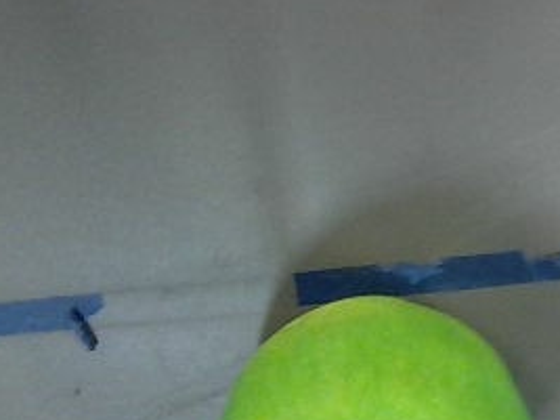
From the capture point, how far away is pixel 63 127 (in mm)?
245

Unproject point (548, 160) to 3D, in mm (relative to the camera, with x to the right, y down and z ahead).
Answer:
(65, -12, 230)

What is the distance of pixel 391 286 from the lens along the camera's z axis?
25.0cm

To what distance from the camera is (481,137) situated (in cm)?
23.0

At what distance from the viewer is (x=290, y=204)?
0.804 feet

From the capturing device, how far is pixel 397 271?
24.9 centimetres

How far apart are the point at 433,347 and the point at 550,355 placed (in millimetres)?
52

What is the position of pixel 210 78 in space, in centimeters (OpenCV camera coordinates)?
(-1.6, -3.1, 23.4)

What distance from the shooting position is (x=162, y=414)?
0.28 metres

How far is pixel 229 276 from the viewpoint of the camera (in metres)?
0.26

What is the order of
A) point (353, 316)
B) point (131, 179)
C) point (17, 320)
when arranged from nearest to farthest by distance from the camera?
point (353, 316)
point (131, 179)
point (17, 320)

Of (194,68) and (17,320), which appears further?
(17,320)

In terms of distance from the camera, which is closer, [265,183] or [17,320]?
[265,183]

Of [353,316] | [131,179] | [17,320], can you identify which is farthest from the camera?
[17,320]

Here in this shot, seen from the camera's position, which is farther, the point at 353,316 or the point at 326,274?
the point at 326,274

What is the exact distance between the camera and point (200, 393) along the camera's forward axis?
0.895 feet

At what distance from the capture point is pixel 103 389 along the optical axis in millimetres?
277

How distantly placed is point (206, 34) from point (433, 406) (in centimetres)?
9.9

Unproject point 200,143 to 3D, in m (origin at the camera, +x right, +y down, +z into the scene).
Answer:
(-0.019, -0.016, 0.242)

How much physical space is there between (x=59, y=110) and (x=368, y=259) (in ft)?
0.28

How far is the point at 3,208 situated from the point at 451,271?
115mm

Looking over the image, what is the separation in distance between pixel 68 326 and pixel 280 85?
0.295 feet

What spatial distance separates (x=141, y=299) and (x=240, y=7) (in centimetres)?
8.3
